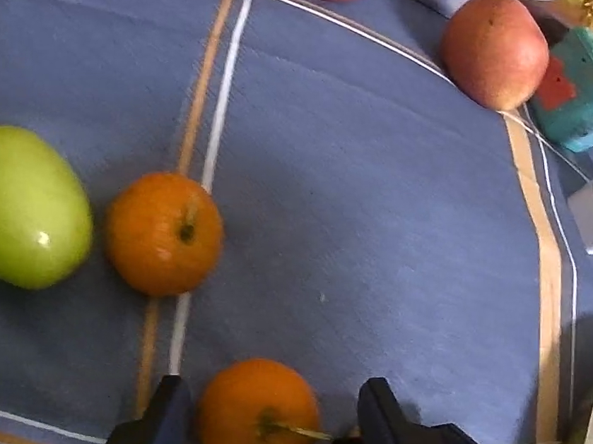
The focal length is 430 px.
**Suppose the robot wants the blue cloth at pixel (394, 219) dead centre in its view. Should it rotate the camera left or right?**
right

**If the orange at pixel (162, 225) and the green fruit at pixel (20, 212) swapped places, on which side of the green fruit at pixel (20, 212) would the orange at pixel (162, 225) then be in the image, right or left?**
left

**To approach the green fruit at pixel (20, 212) from the side away from the orange at pixel (162, 225), do I come in from the left or right, in the camera view?**
left

**To group a napkin with the teal box at pixel (586, 101), which side of the photo, left or right, should it be placed on?**
right

